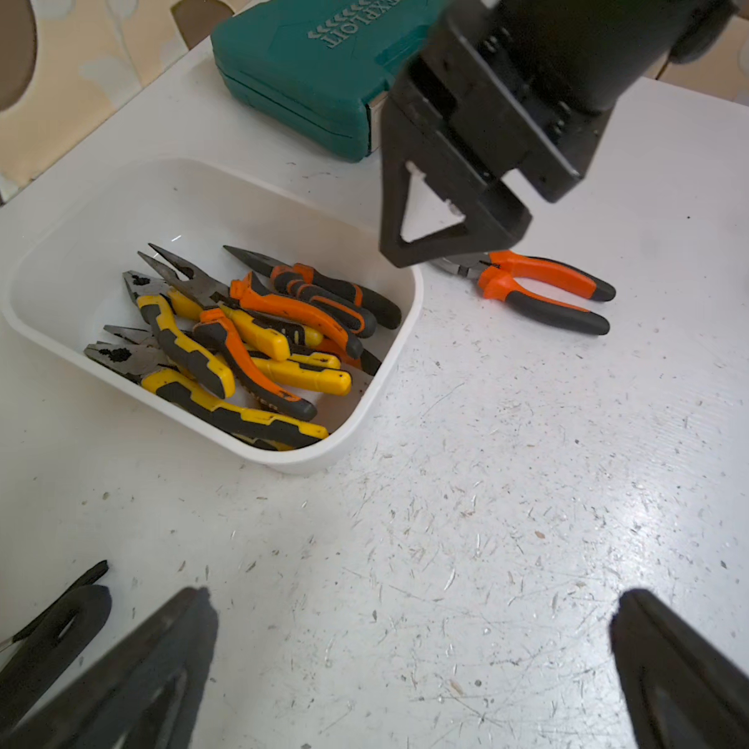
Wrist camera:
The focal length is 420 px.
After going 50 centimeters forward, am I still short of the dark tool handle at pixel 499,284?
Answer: no
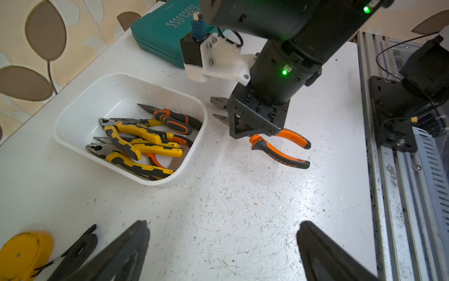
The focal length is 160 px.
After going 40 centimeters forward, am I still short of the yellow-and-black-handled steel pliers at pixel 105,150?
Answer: no
